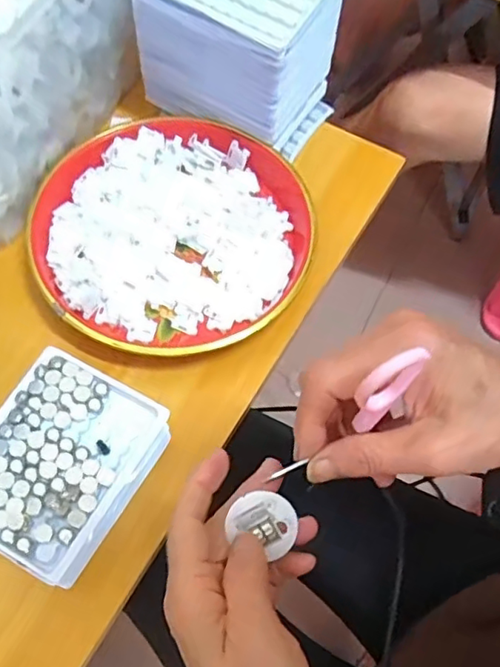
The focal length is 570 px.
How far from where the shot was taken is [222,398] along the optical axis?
43.3 centimetres

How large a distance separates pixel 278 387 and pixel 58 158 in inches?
22.15

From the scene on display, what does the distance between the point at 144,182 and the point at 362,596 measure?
1.280 ft

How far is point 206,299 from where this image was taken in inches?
18.24

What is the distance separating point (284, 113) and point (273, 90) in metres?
0.023

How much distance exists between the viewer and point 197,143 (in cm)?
52.9

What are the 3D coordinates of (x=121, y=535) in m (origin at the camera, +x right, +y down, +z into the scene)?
(-0.091, 0.144, 0.379)

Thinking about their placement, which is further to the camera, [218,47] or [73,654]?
[218,47]

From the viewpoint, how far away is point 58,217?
49.1 cm

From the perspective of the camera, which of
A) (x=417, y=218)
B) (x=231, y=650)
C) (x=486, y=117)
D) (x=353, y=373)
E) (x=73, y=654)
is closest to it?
(x=231, y=650)

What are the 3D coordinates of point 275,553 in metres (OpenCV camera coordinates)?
(0.012, 0.102, 0.249)

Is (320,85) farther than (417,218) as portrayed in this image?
No

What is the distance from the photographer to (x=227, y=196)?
51.8 centimetres

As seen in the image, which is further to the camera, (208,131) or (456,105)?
(456,105)

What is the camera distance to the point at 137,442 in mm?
359

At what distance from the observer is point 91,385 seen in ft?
1.224

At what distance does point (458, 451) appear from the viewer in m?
0.237

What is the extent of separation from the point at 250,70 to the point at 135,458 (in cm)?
30.0

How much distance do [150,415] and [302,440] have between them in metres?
0.142

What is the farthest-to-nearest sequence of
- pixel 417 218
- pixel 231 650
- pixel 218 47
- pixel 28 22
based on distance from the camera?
pixel 417 218, pixel 218 47, pixel 28 22, pixel 231 650

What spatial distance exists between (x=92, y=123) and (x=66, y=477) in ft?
1.097

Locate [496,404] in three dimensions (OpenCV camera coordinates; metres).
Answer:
(0.100, 0.032, 0.241)

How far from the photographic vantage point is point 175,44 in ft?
1.634
